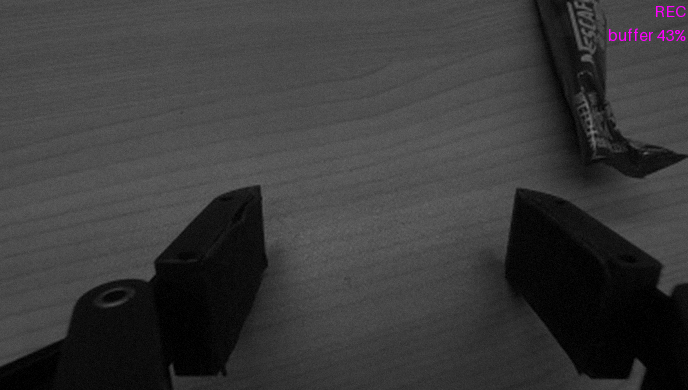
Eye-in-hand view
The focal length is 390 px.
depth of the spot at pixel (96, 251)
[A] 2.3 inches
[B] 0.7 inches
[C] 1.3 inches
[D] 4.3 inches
D

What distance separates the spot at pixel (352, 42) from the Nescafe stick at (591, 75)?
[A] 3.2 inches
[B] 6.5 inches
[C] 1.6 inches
A

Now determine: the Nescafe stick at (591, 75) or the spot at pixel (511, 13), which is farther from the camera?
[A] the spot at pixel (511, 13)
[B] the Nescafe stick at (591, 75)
A

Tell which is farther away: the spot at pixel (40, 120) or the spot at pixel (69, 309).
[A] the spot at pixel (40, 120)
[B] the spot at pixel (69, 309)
A

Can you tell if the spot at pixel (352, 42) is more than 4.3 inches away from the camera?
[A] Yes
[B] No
A

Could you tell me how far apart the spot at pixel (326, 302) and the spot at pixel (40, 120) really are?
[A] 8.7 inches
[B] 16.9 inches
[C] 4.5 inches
C

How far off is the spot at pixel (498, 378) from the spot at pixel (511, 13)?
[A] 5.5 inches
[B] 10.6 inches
A

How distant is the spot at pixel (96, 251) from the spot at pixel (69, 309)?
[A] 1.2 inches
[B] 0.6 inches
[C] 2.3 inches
B

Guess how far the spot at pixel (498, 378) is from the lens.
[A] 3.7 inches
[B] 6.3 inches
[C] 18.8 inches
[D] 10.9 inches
A

